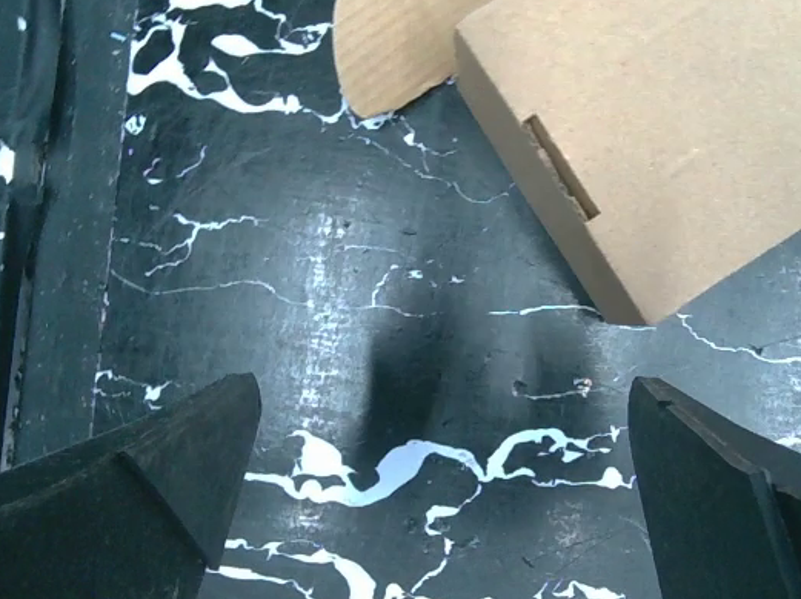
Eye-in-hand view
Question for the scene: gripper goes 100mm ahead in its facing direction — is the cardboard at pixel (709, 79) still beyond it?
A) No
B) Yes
A) No
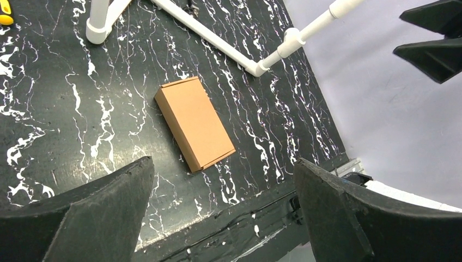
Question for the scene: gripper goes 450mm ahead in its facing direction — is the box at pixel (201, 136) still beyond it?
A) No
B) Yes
A) No
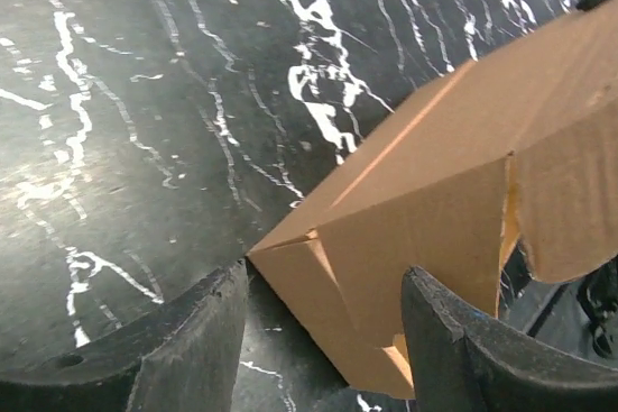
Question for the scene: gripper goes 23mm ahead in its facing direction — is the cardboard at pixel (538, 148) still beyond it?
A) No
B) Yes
A) No
